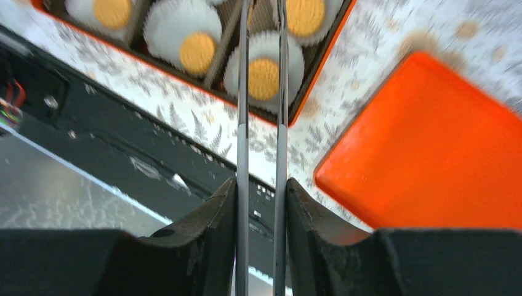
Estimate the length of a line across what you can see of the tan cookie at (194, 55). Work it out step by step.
Real size ≈ 5.0 cm
Opposite edges: (188, 71), (204, 32)
Apparent size = √((204 - 188)² + (71 - 32)²) = 42 px
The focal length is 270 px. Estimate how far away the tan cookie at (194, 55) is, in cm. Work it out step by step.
Depth = focal length × real size / apparent size = 270 × 5.0 / 42 = 32.1 cm
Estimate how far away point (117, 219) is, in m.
0.404
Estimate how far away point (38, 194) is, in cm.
41.0
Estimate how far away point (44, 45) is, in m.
0.357
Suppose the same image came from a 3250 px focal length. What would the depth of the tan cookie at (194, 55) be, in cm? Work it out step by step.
Depth = focal length × real size / apparent size = 3250 × 5.0 / 42 = 386.9 cm
